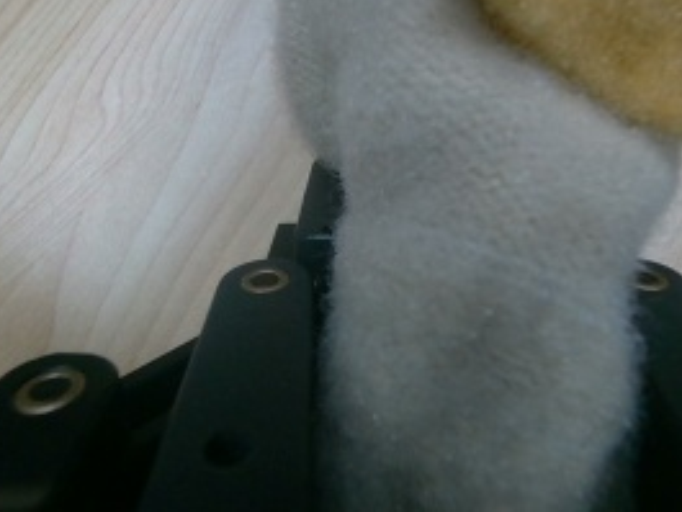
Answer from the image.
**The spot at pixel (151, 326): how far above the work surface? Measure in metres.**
approx. 0.000 metres

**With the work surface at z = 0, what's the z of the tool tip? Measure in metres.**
approx. 0.112 metres

